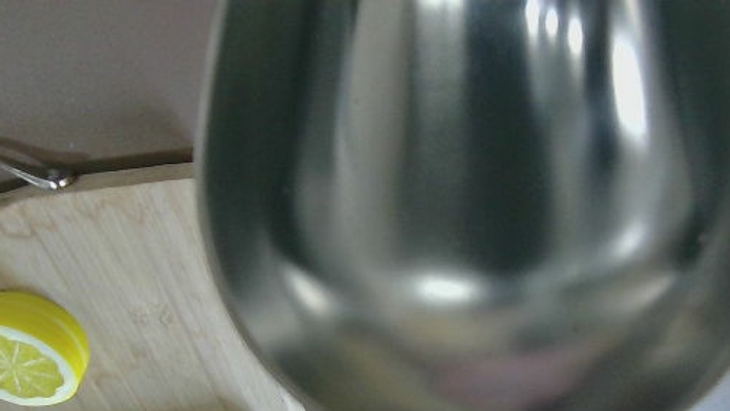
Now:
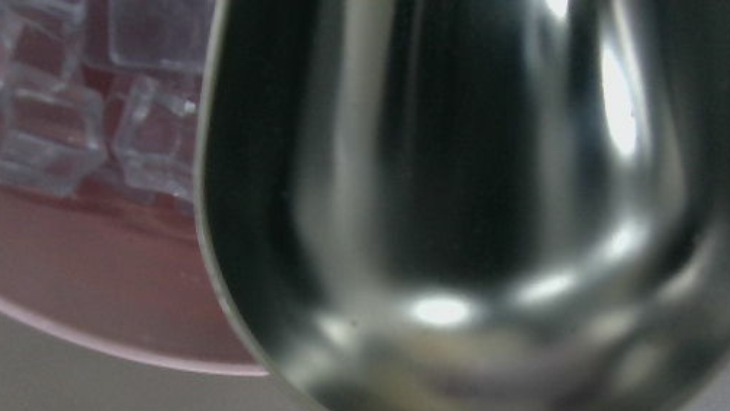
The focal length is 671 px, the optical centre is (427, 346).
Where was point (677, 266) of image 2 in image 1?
moved
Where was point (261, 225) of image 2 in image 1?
moved
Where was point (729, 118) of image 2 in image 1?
moved
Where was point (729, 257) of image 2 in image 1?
moved
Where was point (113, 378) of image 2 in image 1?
[160, 24]
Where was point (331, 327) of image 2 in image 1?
moved
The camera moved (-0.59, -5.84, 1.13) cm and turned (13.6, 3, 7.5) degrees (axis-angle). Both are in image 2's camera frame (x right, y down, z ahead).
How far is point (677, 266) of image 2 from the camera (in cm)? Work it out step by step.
In image 1: it moved, so can't triangulate
Depth ≈ 12.6 cm
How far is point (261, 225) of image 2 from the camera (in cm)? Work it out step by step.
In image 1: it moved, so can't triangulate
Depth ≈ 12.1 cm
